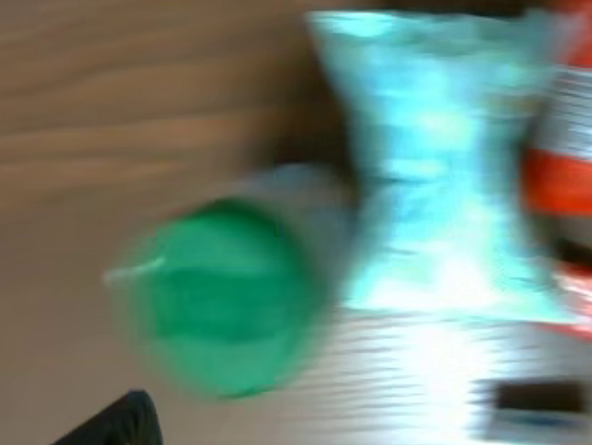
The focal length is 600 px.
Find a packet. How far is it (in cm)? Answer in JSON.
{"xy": [438, 76], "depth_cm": 20.4}
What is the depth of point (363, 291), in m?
0.25
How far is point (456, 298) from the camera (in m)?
0.23
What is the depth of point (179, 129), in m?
0.28
